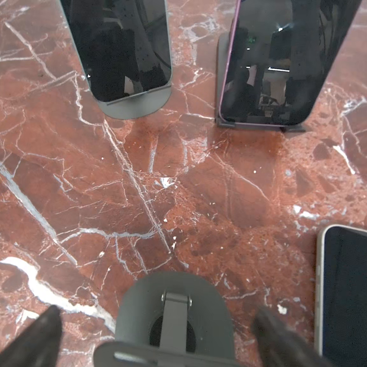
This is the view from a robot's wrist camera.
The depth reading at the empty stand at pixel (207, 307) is 14.5cm.
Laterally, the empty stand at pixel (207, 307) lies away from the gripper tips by 3.7cm to the right.
